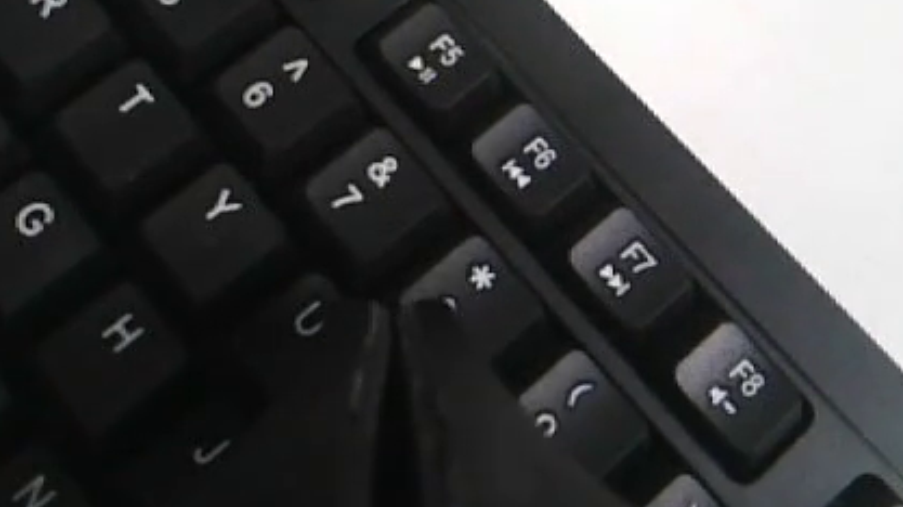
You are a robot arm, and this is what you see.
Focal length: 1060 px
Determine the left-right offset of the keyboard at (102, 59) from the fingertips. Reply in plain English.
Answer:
Approximately 3.9cm to the left.
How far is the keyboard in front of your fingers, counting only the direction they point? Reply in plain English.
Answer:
Roughly 4.0cm.
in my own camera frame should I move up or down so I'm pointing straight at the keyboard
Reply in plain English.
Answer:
Looks like up.
